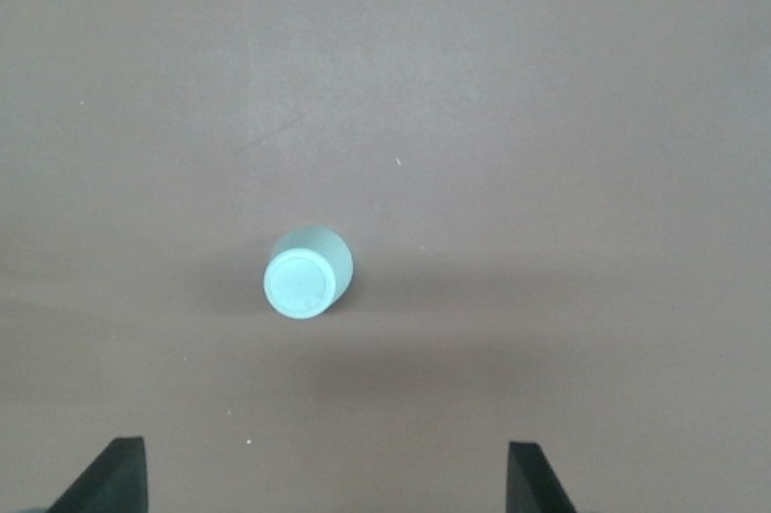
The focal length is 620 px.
<question>Give the along-axis distance from the fingertip plane to the mint cup seen at (309, 274).
(1) 54cm
(2) 31cm</question>
<answer>(2) 31cm</answer>
<question>right of the claw: the mint cup seen at (309, 274)?
(1) Yes
(2) No</question>
<answer>(2) No</answer>
